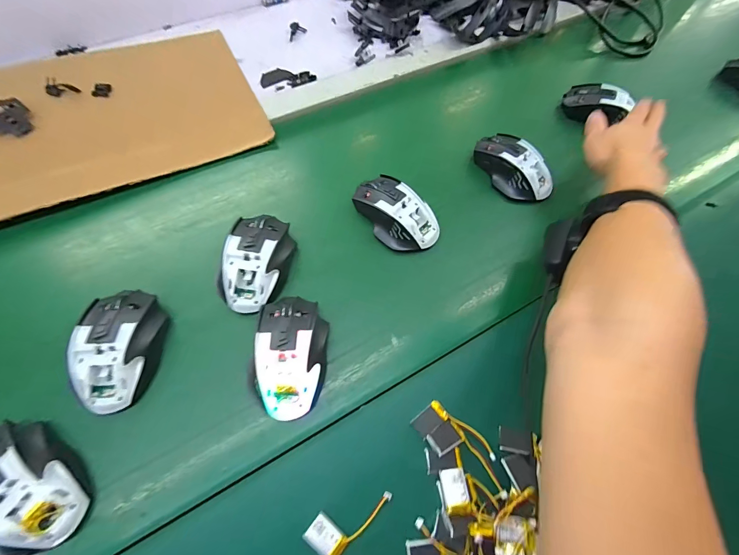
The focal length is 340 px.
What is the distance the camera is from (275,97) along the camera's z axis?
52.0 centimetres

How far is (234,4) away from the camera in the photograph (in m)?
0.62

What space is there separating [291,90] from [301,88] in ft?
0.05

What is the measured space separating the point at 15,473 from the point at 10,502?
0.067ft

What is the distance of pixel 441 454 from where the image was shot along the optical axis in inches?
11.76

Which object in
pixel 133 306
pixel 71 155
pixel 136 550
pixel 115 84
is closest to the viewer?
pixel 136 550

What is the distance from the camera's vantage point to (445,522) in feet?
0.92

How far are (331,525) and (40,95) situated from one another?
658 millimetres

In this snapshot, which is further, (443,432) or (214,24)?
(214,24)

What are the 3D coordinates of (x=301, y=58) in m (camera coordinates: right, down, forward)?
(-0.113, -0.362, 0.565)

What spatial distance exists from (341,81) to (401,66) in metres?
0.11

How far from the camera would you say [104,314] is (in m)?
0.33

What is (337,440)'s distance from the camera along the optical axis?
320 millimetres

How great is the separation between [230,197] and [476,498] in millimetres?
426

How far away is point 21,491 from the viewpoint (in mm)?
269

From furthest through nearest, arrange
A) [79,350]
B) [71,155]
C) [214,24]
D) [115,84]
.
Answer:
[214,24]
[115,84]
[71,155]
[79,350]

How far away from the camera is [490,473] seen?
30.0cm

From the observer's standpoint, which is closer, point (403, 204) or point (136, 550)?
point (136, 550)

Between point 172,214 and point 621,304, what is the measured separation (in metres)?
0.47

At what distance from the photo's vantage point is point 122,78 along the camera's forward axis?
51.1 cm

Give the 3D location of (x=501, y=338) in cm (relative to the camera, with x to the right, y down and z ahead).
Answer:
(14.0, 6.5, 36.4)

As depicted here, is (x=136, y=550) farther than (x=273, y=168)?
No

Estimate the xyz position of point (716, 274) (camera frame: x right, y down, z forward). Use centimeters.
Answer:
(60.1, -0.5, 59.2)
